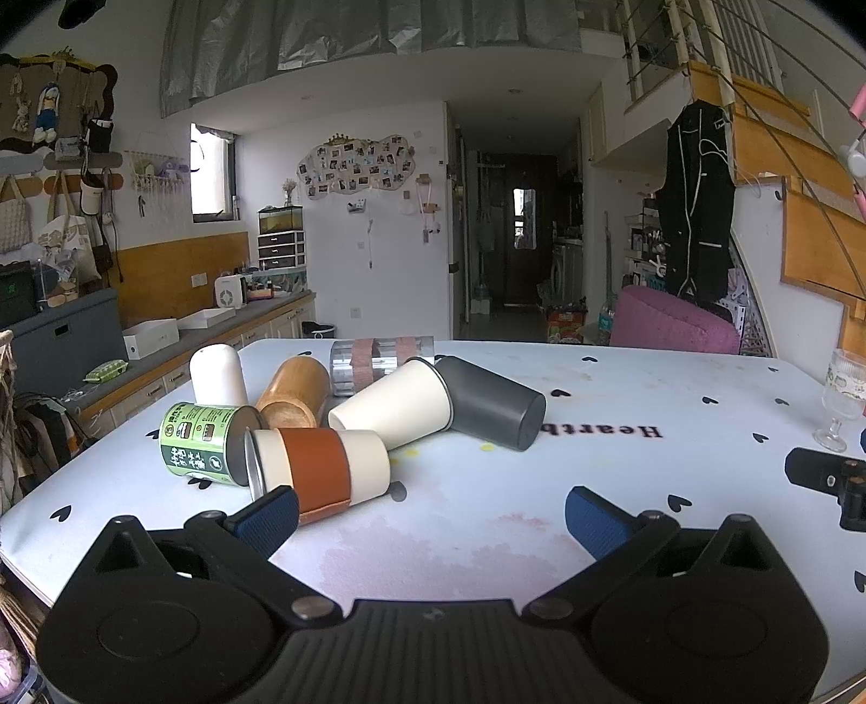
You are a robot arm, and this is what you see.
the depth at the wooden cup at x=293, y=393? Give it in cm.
Maybe 37.7 centimeters.
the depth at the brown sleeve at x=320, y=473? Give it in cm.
Maybe 27.2 centimeters.
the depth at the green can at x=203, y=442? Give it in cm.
Maybe 30.4 centimeters.
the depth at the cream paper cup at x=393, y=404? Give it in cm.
Maybe 37.6 centimeters.
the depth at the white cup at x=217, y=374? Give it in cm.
Maybe 38.9 centimeters.
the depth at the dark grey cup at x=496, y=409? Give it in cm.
Maybe 37.9 centimeters.
